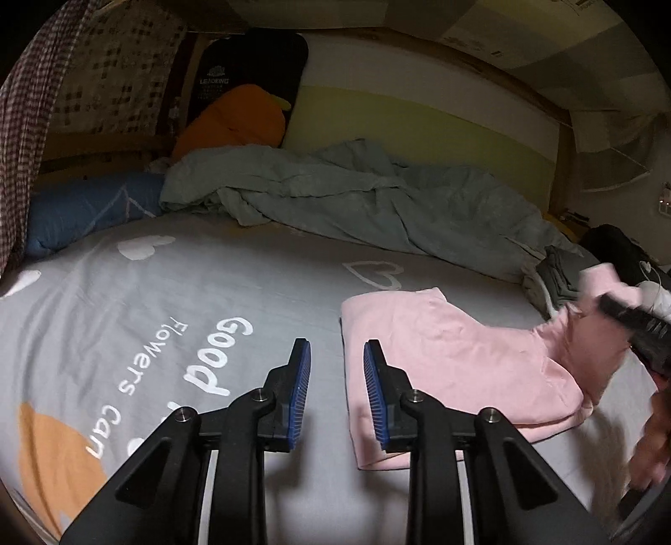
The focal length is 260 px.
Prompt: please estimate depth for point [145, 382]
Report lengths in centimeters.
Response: around 13.9 centimetres

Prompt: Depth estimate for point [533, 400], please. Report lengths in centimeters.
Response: around 14.9 centimetres

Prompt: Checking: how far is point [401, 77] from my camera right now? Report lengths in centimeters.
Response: around 85.6 centimetres

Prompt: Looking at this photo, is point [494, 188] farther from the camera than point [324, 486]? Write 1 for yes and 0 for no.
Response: 1

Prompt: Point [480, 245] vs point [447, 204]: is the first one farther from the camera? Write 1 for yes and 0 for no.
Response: 0

